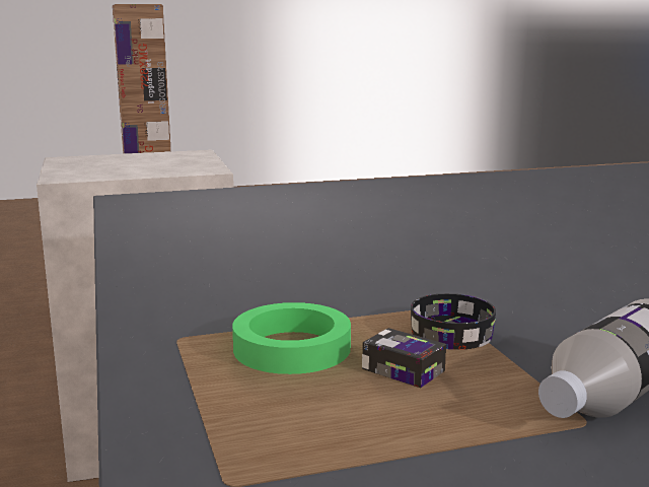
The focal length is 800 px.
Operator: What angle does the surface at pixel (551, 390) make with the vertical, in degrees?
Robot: 0 deg.
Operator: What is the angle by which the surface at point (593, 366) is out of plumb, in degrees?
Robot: 47 deg.
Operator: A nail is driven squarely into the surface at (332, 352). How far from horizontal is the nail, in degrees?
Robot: 0 deg.
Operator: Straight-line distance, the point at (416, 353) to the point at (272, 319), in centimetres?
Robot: 16 cm.
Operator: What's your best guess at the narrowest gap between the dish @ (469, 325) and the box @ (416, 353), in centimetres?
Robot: 4 cm.
